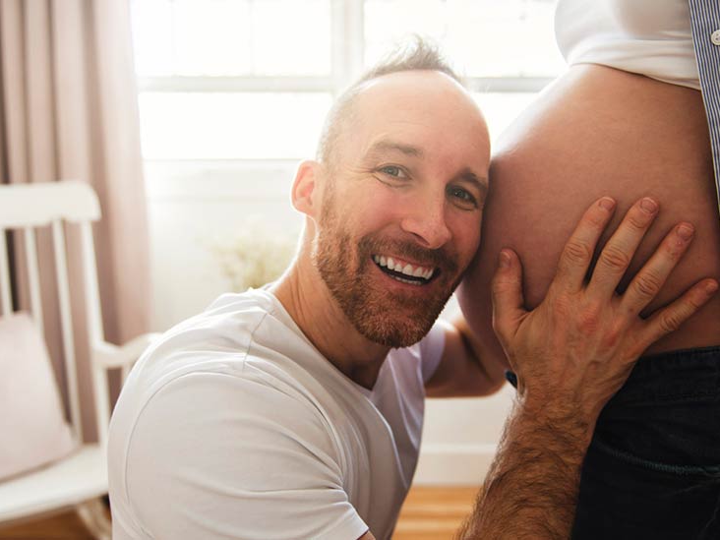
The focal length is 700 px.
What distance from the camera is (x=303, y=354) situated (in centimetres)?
93

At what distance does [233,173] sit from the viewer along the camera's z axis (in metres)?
2.41

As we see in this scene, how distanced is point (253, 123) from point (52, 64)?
0.67 m

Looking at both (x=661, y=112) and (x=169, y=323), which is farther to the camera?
(x=169, y=323)

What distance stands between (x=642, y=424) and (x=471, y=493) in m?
1.75

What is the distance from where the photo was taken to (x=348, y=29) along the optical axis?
2.45m

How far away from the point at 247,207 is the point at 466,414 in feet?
3.47

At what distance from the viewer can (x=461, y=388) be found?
136 cm

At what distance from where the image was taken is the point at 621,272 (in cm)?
78

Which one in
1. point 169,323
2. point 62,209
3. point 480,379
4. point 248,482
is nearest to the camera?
point 248,482

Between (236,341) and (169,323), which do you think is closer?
(236,341)

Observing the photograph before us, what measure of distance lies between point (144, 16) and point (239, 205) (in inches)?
29.5

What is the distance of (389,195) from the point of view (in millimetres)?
922

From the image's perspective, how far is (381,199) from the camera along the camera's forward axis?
3.03ft

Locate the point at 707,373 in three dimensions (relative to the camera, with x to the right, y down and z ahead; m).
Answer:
(0.38, 0.11, 0.75)

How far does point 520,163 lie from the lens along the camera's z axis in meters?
0.89

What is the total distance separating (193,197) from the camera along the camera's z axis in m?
2.42

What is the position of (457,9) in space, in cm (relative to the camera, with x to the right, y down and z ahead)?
(34, -90, 242)

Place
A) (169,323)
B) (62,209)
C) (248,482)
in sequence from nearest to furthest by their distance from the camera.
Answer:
(248,482), (62,209), (169,323)

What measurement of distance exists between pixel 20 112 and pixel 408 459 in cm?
170

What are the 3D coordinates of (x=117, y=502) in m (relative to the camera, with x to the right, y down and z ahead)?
(-0.30, 0.28, 0.88)

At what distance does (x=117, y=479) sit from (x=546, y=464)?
0.52m

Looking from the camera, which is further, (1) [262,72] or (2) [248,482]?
(1) [262,72]
